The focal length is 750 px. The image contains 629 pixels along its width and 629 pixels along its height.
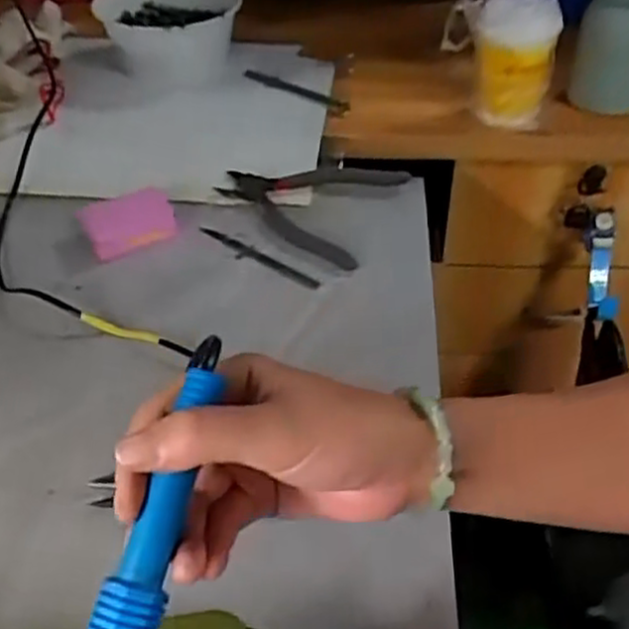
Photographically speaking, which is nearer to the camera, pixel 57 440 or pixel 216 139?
pixel 57 440

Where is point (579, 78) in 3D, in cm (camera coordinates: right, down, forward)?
(27.3, -24.2, 77.1)

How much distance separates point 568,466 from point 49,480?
0.319 meters

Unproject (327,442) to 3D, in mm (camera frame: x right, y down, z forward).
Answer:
(5, 51, 294)

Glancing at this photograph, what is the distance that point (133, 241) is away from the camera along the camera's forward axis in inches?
25.70

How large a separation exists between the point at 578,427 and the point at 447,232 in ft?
1.752

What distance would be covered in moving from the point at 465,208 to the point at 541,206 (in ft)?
0.283

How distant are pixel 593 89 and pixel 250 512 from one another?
2.100 feet

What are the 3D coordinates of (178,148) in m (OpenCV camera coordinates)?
(-0.167, -0.204, 0.911)

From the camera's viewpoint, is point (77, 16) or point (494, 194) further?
point (77, 16)

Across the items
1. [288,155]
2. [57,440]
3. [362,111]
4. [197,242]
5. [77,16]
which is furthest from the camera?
[77,16]

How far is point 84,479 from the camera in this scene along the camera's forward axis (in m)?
0.474

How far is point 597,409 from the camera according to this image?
36.3 cm

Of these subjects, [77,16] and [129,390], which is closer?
[129,390]

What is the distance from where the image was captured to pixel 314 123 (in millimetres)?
904

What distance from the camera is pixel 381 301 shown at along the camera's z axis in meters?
0.595

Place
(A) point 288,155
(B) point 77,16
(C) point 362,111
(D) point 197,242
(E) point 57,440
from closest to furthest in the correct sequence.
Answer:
(E) point 57,440, (D) point 197,242, (C) point 362,111, (A) point 288,155, (B) point 77,16

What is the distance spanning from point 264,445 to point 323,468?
26 millimetres

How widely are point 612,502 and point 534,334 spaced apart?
0.641 meters

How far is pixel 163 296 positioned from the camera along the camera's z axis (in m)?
0.604

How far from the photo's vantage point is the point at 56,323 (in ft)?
1.920

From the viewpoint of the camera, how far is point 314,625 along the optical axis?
0.406 metres

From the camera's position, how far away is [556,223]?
851 millimetres
